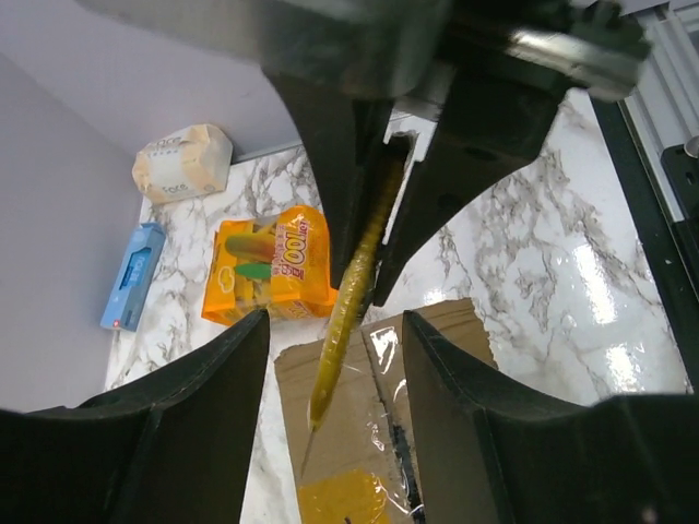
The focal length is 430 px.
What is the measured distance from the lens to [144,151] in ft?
2.221

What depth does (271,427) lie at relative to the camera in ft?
1.659

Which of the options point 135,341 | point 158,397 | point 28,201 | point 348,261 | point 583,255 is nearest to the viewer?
point 158,397

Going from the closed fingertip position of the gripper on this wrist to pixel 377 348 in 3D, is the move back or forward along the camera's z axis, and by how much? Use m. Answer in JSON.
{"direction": "forward", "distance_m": 0.162}

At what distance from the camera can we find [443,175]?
11.2 cm

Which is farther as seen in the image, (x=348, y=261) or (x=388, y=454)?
(x=388, y=454)

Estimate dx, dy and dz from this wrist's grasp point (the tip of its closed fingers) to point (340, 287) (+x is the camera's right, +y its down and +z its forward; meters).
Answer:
(0.002, -0.011, 0.019)

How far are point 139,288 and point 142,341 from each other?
79mm

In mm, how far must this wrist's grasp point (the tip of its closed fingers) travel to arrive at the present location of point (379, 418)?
169

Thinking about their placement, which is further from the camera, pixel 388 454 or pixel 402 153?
pixel 388 454

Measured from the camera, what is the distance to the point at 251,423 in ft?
0.381

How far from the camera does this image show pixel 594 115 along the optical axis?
0.527 meters

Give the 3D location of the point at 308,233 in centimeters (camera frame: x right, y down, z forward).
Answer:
(-5.3, -4.1, 51.9)

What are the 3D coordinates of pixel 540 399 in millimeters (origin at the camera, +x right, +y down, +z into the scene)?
(34, 24, 76)

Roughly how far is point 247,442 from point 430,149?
0.288 feet

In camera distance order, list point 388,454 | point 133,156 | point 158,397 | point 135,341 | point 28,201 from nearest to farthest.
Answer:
point 158,397 → point 388,454 → point 28,201 → point 135,341 → point 133,156

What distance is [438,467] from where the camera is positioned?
78mm

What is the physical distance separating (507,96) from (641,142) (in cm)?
52.8

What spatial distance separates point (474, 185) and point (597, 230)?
0.433 metres

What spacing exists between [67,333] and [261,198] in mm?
327

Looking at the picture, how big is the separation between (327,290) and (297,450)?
0.226 m

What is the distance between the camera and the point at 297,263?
1.631 ft

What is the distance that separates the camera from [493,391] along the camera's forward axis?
0.258 ft

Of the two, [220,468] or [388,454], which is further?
[388,454]

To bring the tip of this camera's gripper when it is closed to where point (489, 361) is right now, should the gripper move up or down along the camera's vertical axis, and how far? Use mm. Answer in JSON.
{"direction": "down", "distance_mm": 44}

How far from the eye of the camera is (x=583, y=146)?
516 mm

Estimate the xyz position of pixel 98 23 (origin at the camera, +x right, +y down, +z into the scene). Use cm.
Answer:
(-31.8, -30.6, 53.1)
